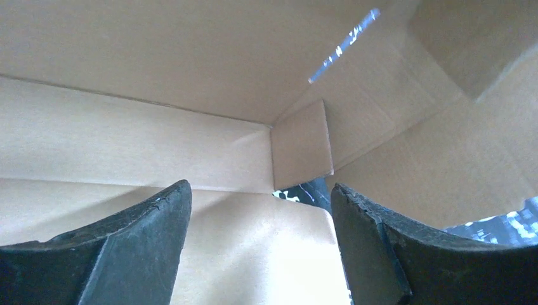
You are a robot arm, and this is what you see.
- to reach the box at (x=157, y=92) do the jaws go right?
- No
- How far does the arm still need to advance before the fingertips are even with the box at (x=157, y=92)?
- The box at (x=157, y=92) is 0.070 meters ahead.
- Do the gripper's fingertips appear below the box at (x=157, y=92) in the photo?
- Yes.
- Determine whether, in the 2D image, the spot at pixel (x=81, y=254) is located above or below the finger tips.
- In the 2D image, the spot at pixel (x=81, y=254) is below the finger tips.
